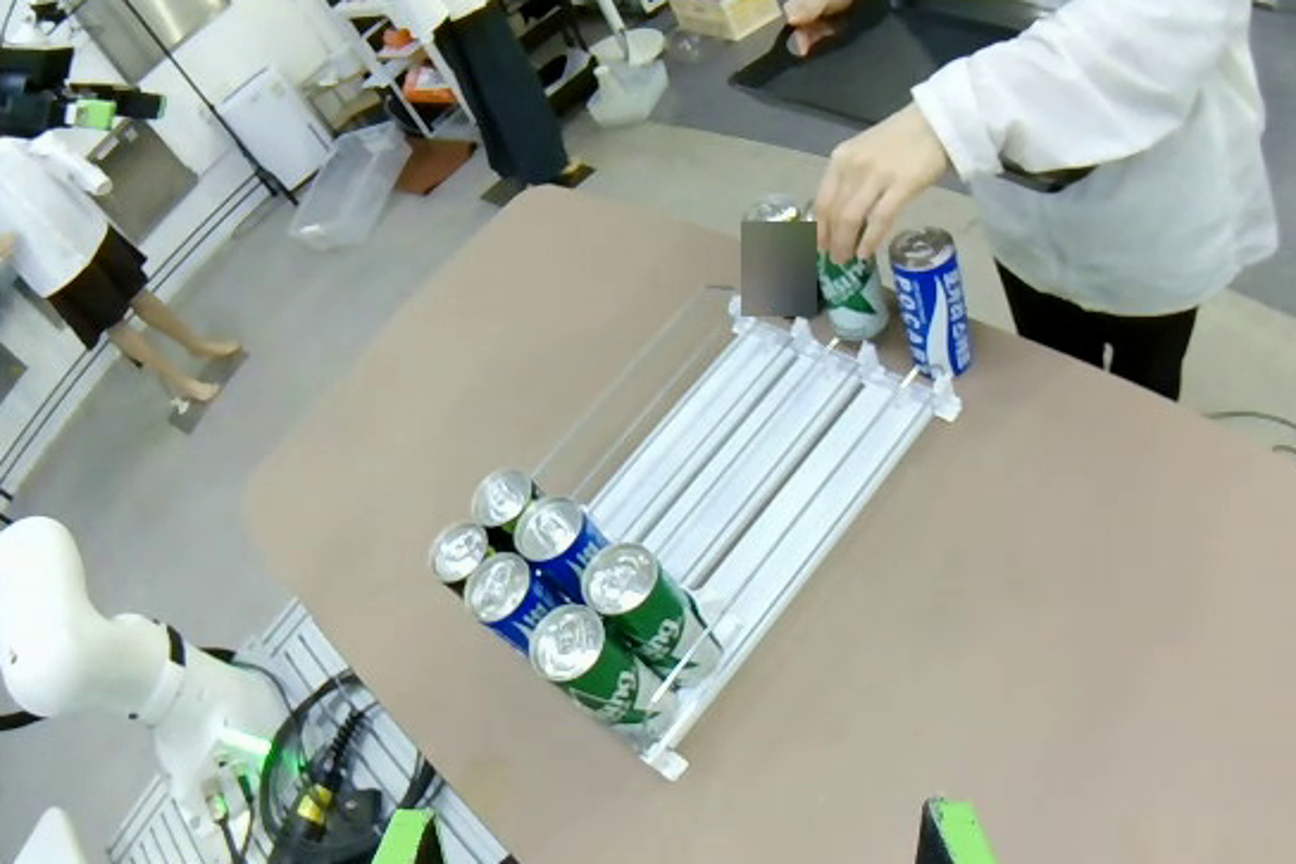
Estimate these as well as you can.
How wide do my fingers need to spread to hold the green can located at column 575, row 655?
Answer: 4.5 centimeters
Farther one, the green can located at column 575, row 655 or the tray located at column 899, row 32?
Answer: The tray
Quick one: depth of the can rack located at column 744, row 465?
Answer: 72.9 centimeters
